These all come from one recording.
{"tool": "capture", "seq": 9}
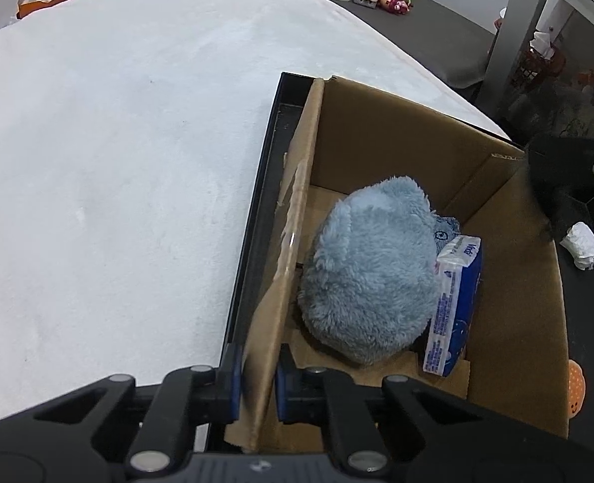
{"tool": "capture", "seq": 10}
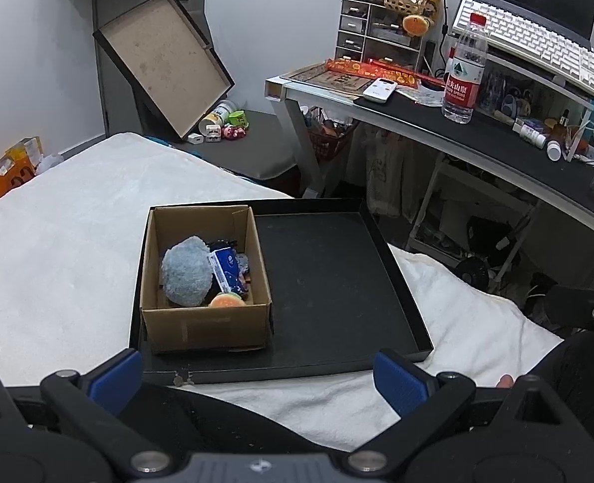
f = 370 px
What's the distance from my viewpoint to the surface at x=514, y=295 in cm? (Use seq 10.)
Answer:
approx. 91.8 cm
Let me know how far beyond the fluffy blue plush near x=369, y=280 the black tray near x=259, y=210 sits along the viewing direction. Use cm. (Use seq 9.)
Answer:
approx. 9.7 cm
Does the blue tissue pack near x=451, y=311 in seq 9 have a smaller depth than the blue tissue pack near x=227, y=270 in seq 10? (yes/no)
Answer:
yes
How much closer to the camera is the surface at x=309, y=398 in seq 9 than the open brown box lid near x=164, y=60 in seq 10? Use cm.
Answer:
86.4 cm
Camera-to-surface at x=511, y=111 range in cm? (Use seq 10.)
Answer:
approx. 73.3 cm
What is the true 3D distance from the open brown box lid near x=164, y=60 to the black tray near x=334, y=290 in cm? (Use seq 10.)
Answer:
approx. 84.5 cm
